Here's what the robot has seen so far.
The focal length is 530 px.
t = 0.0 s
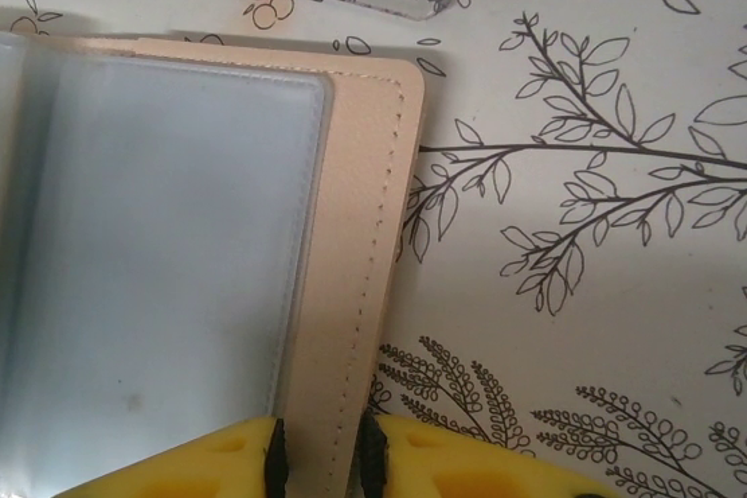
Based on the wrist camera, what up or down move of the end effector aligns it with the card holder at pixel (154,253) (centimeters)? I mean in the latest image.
Around 2.7 centimeters up, I think.

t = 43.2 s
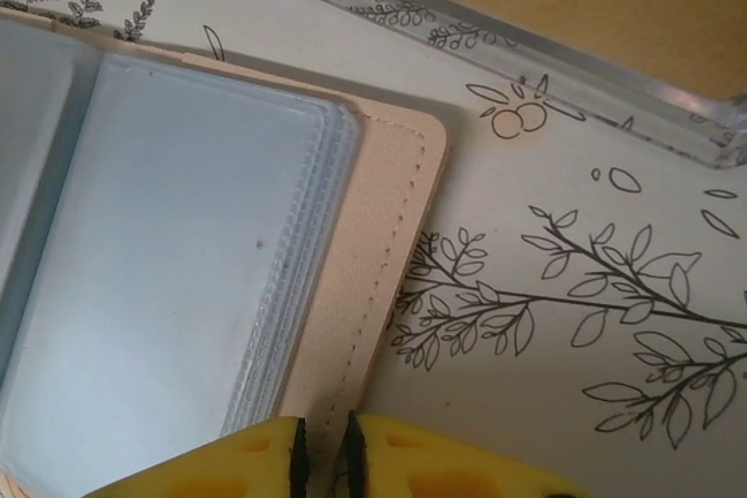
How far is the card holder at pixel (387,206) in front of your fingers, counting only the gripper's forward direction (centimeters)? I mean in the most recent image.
1.5 centimeters more.

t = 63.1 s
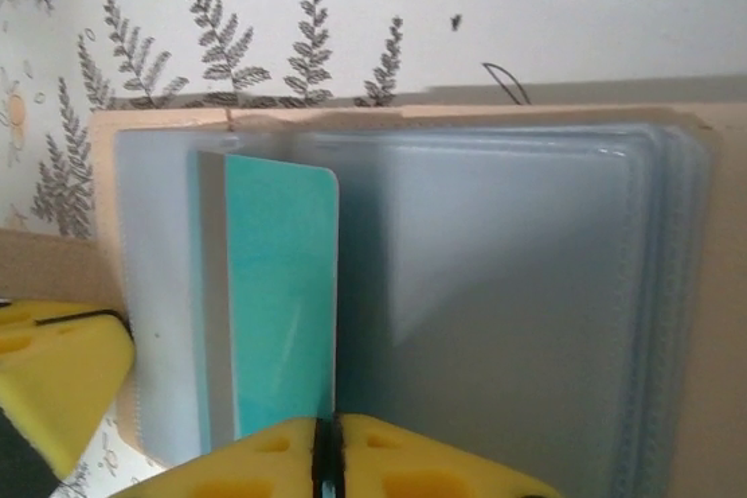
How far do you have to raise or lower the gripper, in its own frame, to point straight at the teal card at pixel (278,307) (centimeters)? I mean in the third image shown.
A correction of 1.6 centimeters up.

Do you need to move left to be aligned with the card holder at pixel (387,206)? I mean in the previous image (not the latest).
no

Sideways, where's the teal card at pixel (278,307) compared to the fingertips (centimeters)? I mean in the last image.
0.9 centimeters left.

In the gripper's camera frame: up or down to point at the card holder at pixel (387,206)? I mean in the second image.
Looks like up.

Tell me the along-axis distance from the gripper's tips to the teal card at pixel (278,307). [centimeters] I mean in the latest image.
1.8 centimeters in the pointing direction.

